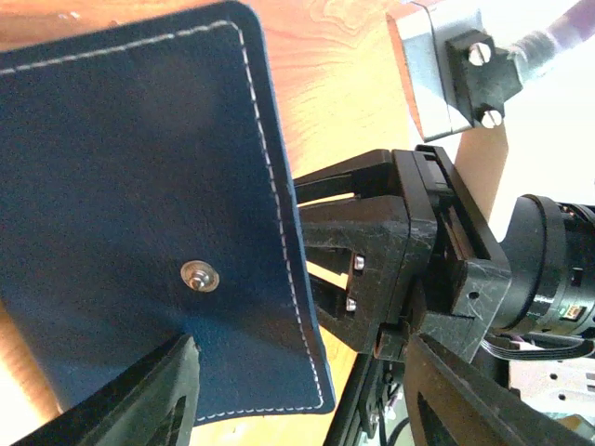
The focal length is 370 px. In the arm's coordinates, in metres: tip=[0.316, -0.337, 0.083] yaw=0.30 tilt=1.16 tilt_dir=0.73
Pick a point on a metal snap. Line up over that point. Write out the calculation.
Metal snap: at (201, 277)
Spot straight below the gripper: (282, 353)
Gap right in the picture ≈ -0.015 m
Gap up in the picture ≈ 0.022 m
Picture right, in the arm's axes = (cos(yaw), sin(yaw)) = (cos(0.30), sin(0.30)) = (0.955, 0.296)
Picture up, in the arm's axes = (-sin(yaw), cos(yaw)) = (-0.296, 0.955)
Move = gap right × picture right + gap up × picture up = -0.015 × (0.955, 0.296) + 0.022 × (-0.296, 0.955) = (-0.021, 0.017) m
Target = tip + move = (0.316, -0.337) + (-0.021, 0.017) = (0.295, -0.320) m
Length of the move = √((-0.021)² + 0.017²) = 0.027 m
Lined up already (within 0.02 m)? 0.027 ≥ 0.02, so no
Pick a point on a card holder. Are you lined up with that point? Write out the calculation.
Card holder: at (139, 186)
Spot straight below the gripper: (282, 353)
Gap right in the picture ≈ -0.027 m
Gap up in the picture ≈ 0.044 m
Picture right, in the arm's axes = (cos(yaw), sin(yaw)) = (cos(0.30), sin(0.30)) = (0.955, 0.296)
Picture up, in the arm's axes = (-sin(yaw), cos(yaw)) = (-0.296, 0.955)
Move = gap right × picture right + gap up × picture up = -0.027 × (0.955, 0.296) + 0.044 × (-0.296, 0.955) = (-0.039, 0.034) m
Target = tip + move = (0.316, -0.337) + (-0.039, 0.034) = (0.277, -0.303) m
Length of the move = √((-0.039)² + 0.034²) = 0.052 m
Lined up (within 0.02 m)? 0.052 ≥ 0.02, so no
